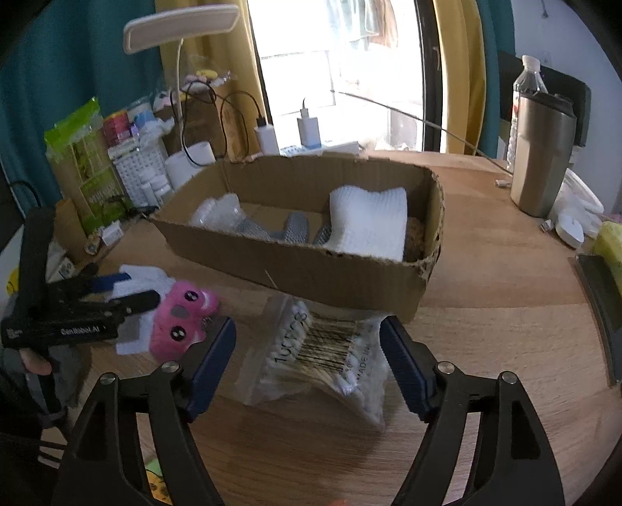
Question: Can you tell how far the cardboard box located at [311, 273] is from the camera?
Answer: 0.152 metres

Question: Can you tell how far the pink fuzzy toy located at [183, 321] is from the camera?
Answer: 0.160 metres

Question: Can you tell how far the spot at pixel [460, 302] is from the camera?
Answer: 0.161 metres

Question: Can you tell how far the spot at pixel [168, 334] is from the camera?
Answer: 0.148 metres

